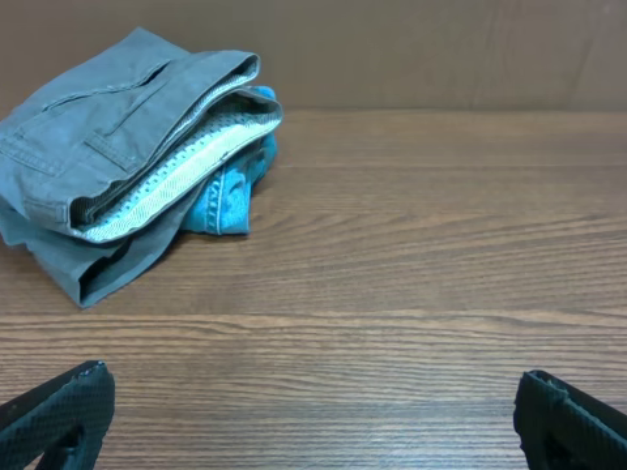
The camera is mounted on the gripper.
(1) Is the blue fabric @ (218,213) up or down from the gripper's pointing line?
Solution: Move down.
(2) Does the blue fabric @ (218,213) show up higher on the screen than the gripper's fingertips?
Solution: Yes.
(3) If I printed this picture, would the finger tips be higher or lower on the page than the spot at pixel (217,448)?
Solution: In the picture, the finger tips appear higher than the spot at pixel (217,448).
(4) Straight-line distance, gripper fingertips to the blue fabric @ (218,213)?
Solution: Looks like 28.5 centimetres.
